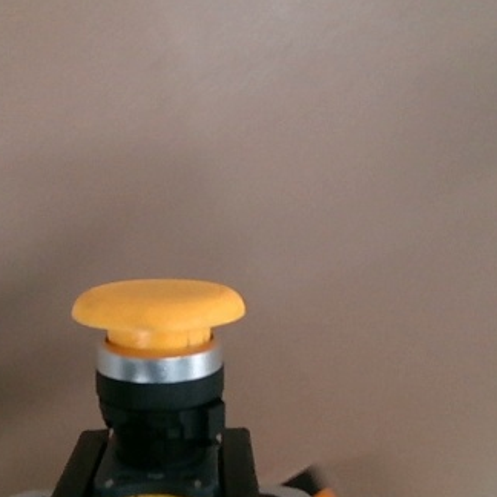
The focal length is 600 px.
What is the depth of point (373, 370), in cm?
44.6
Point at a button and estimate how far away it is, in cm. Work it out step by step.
Position in the image: (157, 309)
Edge pixels: (72, 315), (243, 315)
Span in pixels = 243 - 72 = 171 px
True span: about 3.9 cm
Depth = focal length * true span / span in pixels = 600 * 3.9 / 171 = 13.7 cm
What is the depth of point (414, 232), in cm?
42.4
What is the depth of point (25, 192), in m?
0.397
